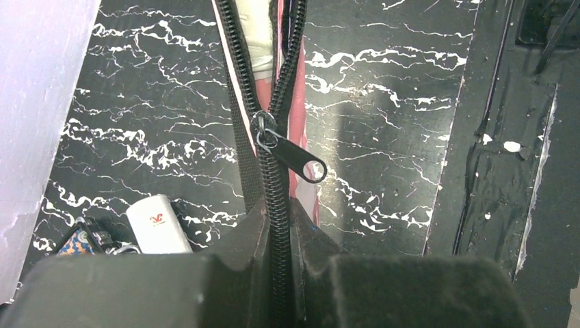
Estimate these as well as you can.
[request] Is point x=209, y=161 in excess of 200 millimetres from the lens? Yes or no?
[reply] yes
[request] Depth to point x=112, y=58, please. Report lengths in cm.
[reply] 58.9 centimetres
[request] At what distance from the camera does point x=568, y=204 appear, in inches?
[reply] 13.1 inches
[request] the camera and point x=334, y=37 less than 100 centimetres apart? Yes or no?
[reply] yes
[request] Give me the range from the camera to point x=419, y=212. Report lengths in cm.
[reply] 38.2 centimetres
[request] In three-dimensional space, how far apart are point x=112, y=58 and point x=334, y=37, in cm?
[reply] 44.3 centimetres
